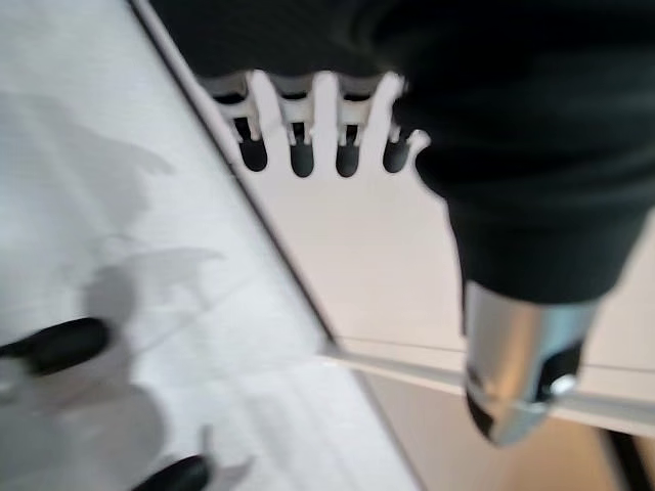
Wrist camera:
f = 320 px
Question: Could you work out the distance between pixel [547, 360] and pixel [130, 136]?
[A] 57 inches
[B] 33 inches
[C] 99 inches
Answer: [B]

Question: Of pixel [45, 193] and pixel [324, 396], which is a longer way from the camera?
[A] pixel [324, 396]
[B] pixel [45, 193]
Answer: [A]

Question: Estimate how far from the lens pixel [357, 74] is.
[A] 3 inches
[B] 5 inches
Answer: [A]

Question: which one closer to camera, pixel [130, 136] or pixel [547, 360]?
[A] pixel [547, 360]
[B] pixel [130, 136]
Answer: [A]

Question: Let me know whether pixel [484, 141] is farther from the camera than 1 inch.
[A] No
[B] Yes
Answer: [B]

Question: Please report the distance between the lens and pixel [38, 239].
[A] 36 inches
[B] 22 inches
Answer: [B]

